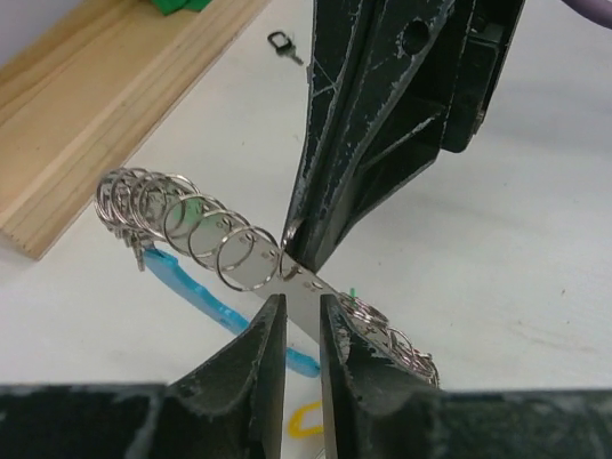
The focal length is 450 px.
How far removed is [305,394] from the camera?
0.969 ft

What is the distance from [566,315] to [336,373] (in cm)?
27.1

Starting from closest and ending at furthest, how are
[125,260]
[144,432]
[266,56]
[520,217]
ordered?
1. [144,432]
2. [520,217]
3. [125,260]
4. [266,56]

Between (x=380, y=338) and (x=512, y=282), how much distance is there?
0.195m

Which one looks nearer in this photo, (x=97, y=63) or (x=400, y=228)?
(x=400, y=228)

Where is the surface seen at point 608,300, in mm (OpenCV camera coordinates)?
(204, 48, 296)

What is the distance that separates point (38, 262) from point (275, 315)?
1.257ft

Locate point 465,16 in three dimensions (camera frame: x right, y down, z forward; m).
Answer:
(0.048, -0.065, 0.136)

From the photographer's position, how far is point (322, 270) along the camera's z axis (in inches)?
13.84

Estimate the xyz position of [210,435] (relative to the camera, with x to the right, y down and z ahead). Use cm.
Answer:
(-1.0, 2.1, 4.4)

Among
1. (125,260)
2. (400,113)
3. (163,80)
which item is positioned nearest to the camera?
(400,113)

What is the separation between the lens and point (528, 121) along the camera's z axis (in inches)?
16.11

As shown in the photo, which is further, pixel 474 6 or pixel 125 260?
pixel 125 260

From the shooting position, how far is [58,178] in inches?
16.32

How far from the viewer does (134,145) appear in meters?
0.485

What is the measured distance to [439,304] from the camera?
1.040 feet

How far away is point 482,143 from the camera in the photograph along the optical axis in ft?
1.322

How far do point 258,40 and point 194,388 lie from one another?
57.6cm

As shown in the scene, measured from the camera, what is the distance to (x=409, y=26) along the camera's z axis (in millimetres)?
128

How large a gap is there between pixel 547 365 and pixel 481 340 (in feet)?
0.137

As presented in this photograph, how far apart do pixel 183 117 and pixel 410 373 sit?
48.2 centimetres

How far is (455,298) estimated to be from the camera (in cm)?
31.7

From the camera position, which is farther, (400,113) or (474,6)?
(400,113)
